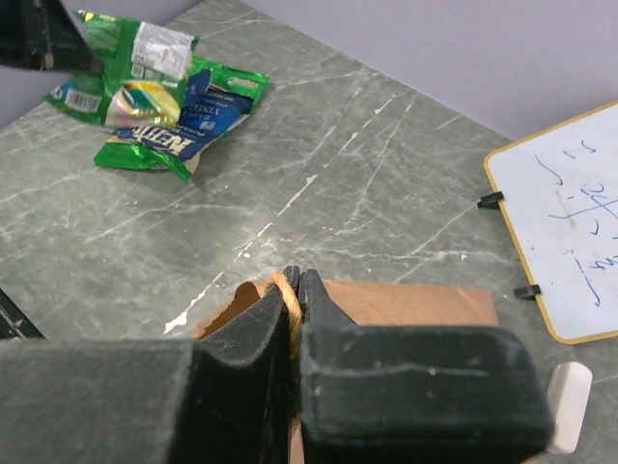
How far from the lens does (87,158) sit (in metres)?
0.636

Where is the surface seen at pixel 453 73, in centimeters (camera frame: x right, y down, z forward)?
(23.7, -26.8, 65.2)

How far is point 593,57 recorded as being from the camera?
0.506 metres

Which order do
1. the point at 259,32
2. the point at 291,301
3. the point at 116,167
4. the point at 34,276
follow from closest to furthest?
the point at 291,301 → the point at 34,276 → the point at 116,167 → the point at 259,32

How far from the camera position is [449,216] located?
58.5 centimetres

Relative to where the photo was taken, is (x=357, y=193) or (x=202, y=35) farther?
(x=202, y=35)

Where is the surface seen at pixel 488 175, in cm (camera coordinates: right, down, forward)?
(26.8, -8.4, 58.9)

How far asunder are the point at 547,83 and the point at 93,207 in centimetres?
72.4

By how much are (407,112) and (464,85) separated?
10.4 cm

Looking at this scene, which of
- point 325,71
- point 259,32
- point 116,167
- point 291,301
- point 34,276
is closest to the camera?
point 291,301

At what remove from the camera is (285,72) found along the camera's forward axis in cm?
73.6

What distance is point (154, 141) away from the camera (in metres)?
0.572

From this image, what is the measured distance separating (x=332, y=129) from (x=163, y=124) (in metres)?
0.324

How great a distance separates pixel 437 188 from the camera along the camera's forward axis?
610 mm

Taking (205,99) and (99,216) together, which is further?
(205,99)

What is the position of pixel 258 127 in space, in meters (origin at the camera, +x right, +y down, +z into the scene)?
(-0.102, -0.180, 0.669)

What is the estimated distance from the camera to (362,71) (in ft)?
2.420

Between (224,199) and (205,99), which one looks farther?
(205,99)

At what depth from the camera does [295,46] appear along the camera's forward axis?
772 mm

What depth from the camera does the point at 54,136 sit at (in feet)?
2.160

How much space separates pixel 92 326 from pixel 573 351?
63.6 centimetres

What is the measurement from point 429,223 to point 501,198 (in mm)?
112

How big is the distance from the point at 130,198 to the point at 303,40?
47.3cm
